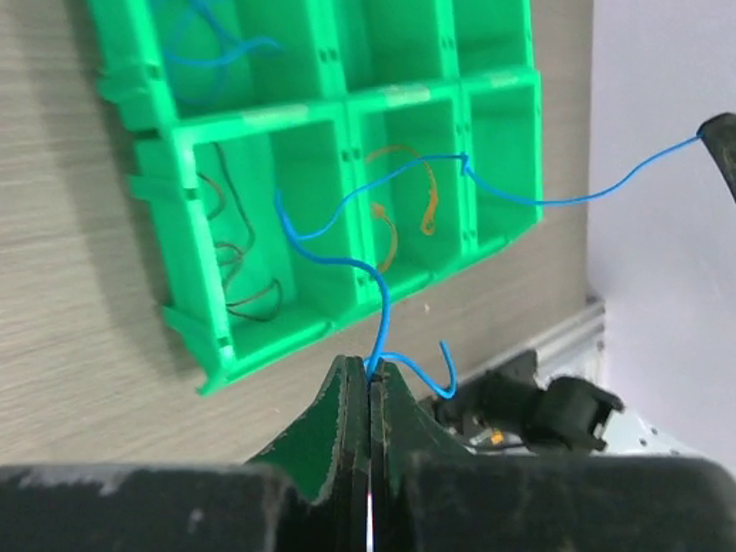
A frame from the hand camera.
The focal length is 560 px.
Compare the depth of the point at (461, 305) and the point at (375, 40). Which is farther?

The point at (461, 305) lies farther out.

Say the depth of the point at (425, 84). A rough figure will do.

About 42 cm from the camera.

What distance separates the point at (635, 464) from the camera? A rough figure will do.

Its depth is about 3 cm.

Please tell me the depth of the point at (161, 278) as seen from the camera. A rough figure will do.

39 cm.

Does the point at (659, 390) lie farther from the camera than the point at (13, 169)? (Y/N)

Y

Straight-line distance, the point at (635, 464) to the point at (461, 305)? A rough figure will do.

That's roughly 59 cm.

